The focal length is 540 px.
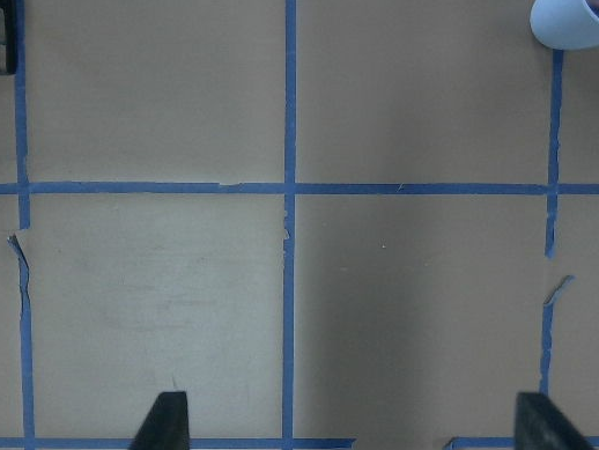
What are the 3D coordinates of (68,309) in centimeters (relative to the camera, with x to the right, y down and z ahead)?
(-21.2, 7.8, 50.5)

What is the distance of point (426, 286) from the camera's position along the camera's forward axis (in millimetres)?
499

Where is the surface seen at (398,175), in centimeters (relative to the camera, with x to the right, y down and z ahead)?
(8.9, -4.5, 48.6)

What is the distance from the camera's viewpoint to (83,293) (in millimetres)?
503

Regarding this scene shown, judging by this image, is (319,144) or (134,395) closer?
(319,144)

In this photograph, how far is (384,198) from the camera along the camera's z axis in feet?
1.603

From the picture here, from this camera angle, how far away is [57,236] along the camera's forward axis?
0.496m

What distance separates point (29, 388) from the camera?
0.515 metres

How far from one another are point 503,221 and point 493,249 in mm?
27

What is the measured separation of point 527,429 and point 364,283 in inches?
14.65

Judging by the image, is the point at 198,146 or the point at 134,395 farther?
the point at 134,395

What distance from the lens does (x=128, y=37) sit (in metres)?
0.471

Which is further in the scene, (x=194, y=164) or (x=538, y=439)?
(x=194, y=164)

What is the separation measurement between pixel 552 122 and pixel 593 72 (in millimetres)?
57

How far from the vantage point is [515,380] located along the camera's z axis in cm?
51.0

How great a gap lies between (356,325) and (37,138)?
334 millimetres

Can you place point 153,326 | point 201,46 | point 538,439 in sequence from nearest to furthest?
point 538,439, point 201,46, point 153,326

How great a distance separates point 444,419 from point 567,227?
21.3 cm

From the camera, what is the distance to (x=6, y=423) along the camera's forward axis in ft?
1.707

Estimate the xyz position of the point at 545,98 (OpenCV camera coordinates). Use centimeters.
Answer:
(22.0, -11.3, 47.6)

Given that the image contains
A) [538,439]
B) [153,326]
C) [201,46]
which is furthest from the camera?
[153,326]

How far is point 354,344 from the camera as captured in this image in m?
0.507

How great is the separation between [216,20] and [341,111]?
5.30 inches
